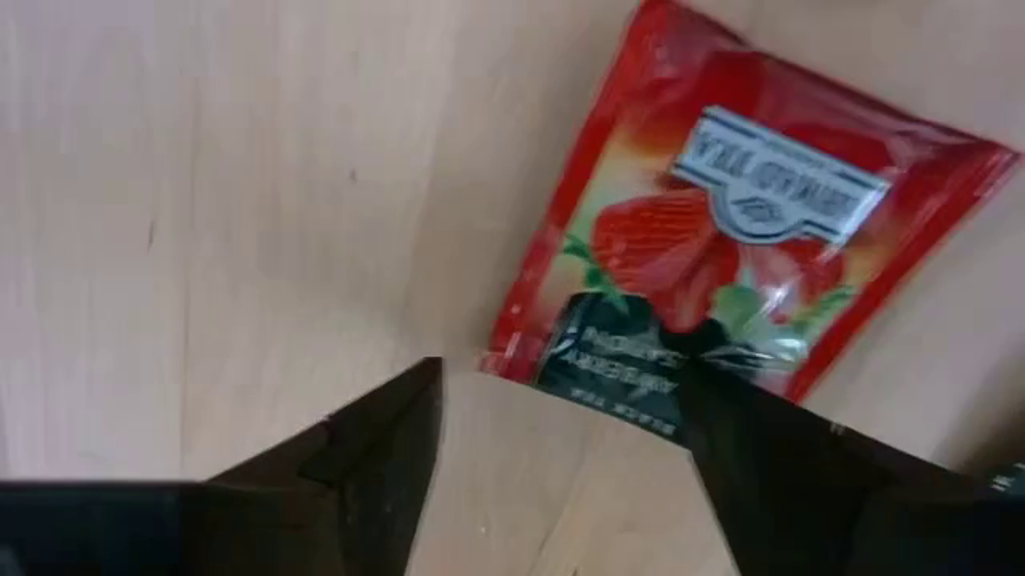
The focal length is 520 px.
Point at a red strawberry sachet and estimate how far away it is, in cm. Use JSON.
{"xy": [759, 194], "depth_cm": 8.6}
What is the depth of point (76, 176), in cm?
10.4
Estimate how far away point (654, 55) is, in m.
0.082
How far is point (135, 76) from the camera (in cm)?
9.5
